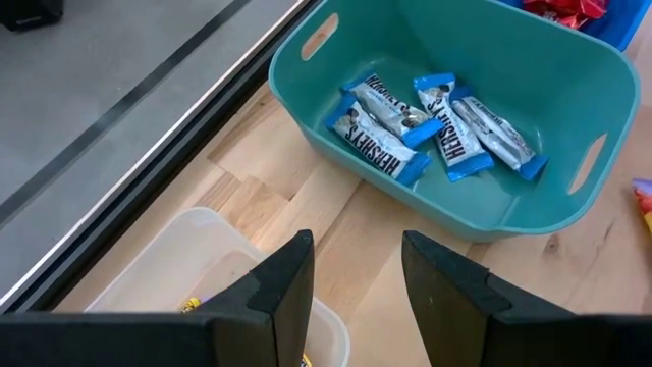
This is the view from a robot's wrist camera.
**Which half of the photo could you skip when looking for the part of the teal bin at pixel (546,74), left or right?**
left

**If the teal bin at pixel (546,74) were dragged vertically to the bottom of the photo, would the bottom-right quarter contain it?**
yes

